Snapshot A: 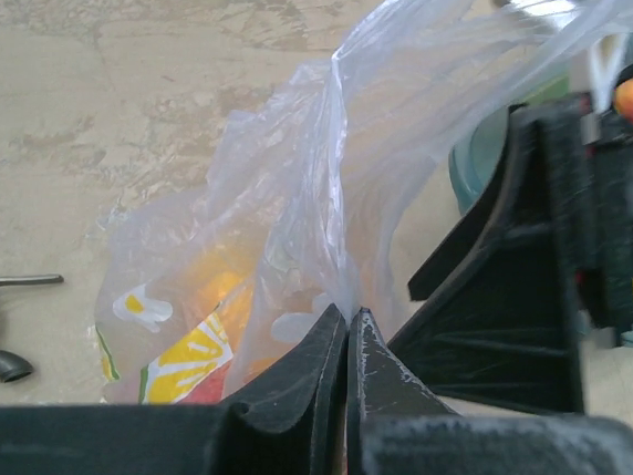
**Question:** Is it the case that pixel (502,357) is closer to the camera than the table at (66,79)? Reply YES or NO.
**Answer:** YES

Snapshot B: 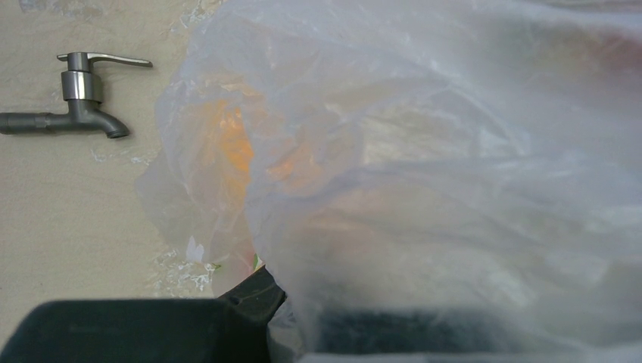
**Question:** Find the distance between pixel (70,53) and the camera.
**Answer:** around 28.6 centimetres

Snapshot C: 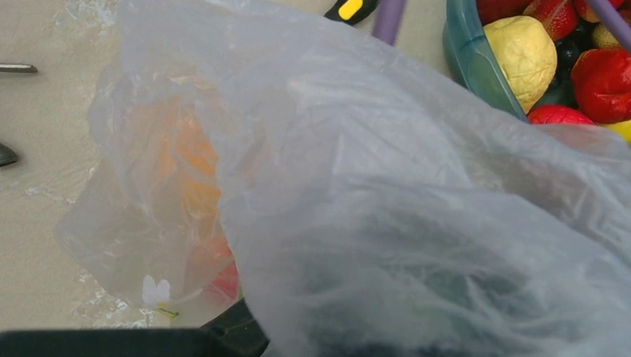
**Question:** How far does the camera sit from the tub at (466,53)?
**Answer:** around 28.8 centimetres

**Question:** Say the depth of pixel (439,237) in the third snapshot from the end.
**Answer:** around 44.1 centimetres

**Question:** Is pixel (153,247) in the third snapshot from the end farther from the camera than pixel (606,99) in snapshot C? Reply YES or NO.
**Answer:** YES

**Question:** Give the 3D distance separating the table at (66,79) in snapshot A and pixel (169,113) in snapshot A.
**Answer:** around 10.8 centimetres

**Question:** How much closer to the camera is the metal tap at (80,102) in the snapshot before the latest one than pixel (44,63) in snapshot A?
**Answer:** 21.8 centimetres

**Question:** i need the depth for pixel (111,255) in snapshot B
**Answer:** around 30.5 centimetres

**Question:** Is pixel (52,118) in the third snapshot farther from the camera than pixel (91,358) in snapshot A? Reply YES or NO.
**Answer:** NO

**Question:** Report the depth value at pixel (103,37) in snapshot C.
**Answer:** around 31.8 centimetres

